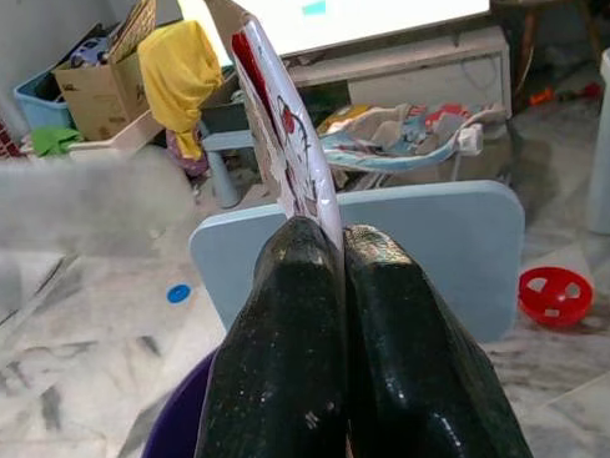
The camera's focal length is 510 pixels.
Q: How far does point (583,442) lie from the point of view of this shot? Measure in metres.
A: 0.92 metres.
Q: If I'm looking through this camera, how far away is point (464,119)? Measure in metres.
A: 1.48 metres.
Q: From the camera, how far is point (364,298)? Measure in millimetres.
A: 69 millimetres.
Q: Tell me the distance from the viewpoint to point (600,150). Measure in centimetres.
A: 116 centimetres.
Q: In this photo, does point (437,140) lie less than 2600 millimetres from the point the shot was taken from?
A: Yes.
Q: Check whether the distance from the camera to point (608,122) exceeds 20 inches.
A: Yes.
